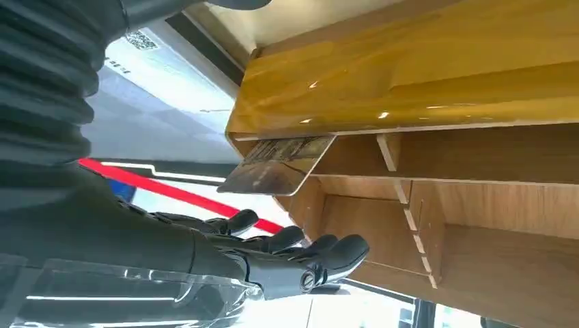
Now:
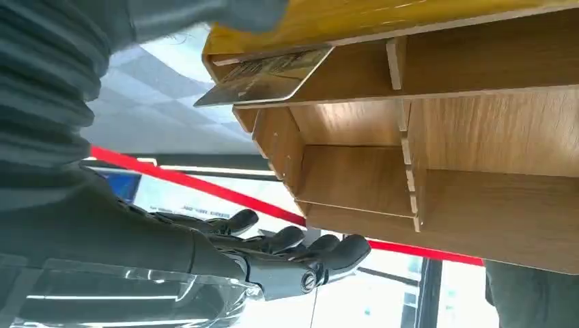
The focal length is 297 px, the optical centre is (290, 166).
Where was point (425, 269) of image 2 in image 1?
hidden
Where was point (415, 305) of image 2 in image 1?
[411, 322]
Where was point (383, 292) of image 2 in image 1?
[379, 309]
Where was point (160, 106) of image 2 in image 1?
[160, 114]
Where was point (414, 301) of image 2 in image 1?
[410, 317]
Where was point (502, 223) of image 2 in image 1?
[495, 276]
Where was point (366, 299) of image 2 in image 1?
[361, 315]
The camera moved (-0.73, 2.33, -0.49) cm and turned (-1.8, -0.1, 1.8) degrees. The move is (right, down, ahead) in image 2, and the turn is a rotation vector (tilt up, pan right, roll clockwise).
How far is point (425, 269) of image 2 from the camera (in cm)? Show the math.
In image 1: hidden, so can't triangulate
Estimated depth ≈ 297.4 cm
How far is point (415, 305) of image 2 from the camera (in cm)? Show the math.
In image 1: (411, 322)
Lens distortion: small
Corrected for the turn = (411, 322) rotated by (1.8, 0.1, -1.8) degrees = (414, 307)
Parallax in y = 307 - 305 = 2 px, too small to triangulate
Estimated depth ≈ 300.4 cm
